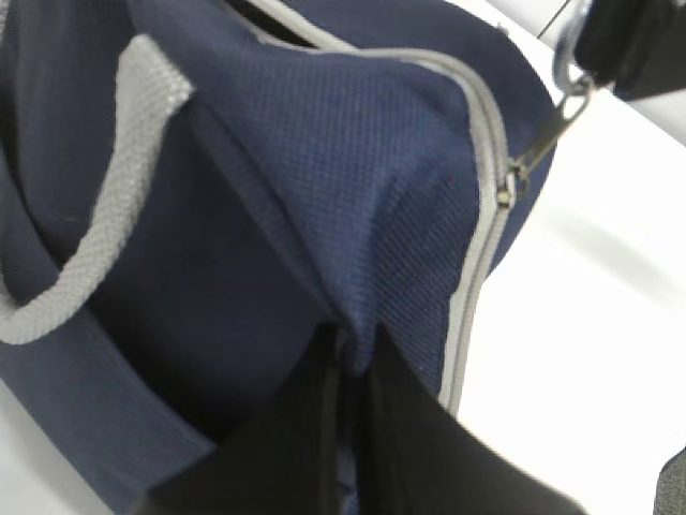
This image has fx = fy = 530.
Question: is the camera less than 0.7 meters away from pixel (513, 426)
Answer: Yes.

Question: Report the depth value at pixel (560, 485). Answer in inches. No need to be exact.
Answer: Roughly 12 inches.

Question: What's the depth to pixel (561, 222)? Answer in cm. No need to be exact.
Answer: Roughly 45 centimeters.

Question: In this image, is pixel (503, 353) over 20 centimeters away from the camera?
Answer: Yes.

